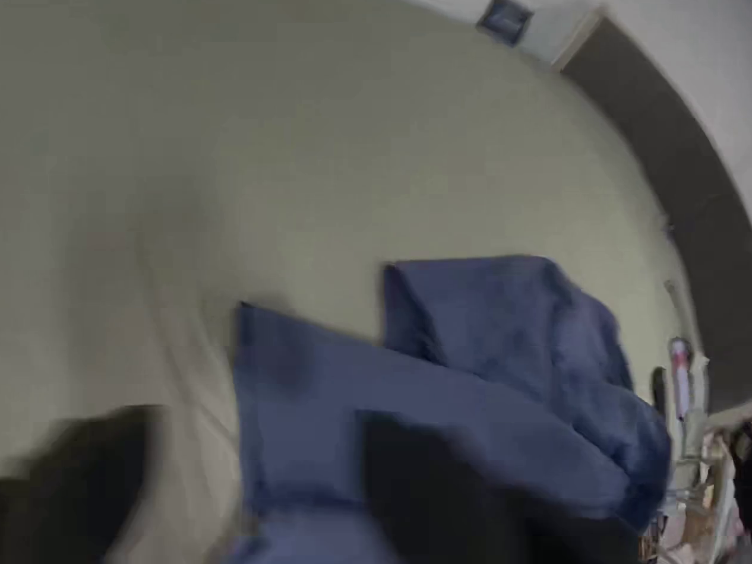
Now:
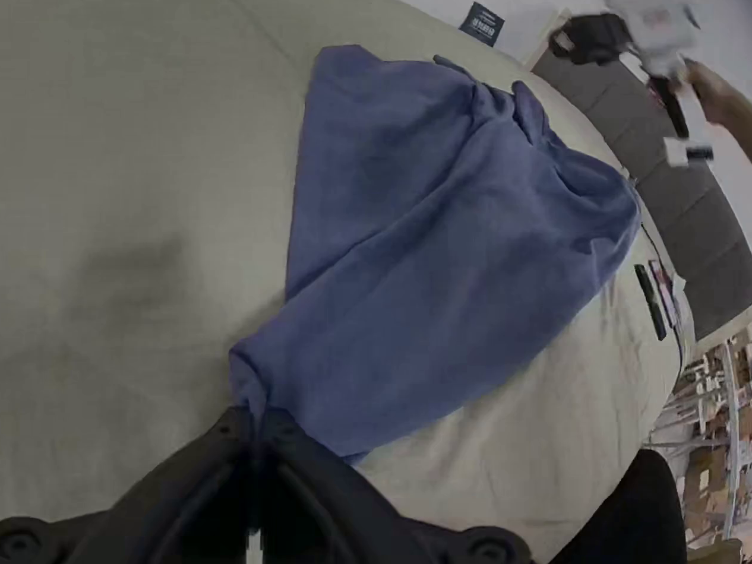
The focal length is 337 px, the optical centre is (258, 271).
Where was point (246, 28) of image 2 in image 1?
[130, 203]
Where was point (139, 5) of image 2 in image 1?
[2, 162]
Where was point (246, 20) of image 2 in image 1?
[136, 171]
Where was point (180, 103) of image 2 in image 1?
[35, 445]
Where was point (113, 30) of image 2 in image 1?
out of view
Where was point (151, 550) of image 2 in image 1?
on the gripper
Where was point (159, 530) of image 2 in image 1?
on the gripper
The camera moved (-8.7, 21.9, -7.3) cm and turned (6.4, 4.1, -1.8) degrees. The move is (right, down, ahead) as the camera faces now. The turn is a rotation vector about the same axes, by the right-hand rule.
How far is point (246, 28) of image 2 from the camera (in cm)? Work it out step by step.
Same point in image 1: (130, 203)
Lens distortion: too large to triangulate
Depth ≈ 28.2 cm
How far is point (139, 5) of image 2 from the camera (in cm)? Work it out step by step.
Same point in image 1: (2, 162)
Lens distortion: too large to triangulate
Depth ≈ 27.6 cm
